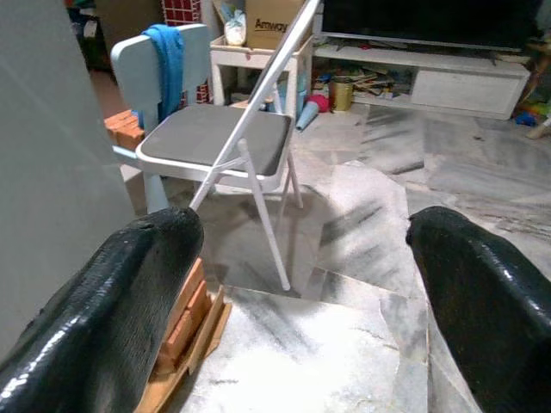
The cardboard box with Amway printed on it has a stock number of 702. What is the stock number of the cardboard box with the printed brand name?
Its stock number is 702.
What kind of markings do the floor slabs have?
They have dark grey streaks and veins on a paler stone surface.
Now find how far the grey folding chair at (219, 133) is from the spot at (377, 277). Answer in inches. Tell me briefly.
Roughly 25.6 inches.
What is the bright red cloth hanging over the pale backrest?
The cloth hanging over the backrest is blue, not red.
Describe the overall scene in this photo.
Two black gripper fingers frame a cluttered indoor room with a stone-tiled floor. A seat with a grey cushion and metal legs stands in the middle, near a blue cloth draped over a pale backrest. Behind are a cardboard box on a white stand and a dark screen on a low white cabinet.
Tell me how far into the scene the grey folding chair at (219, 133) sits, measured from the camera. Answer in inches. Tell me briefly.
Estimated at 38.1 inches.
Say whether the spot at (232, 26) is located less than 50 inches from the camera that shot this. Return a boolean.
false
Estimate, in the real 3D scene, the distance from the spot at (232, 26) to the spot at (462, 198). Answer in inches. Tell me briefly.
roughly 54.1 inches
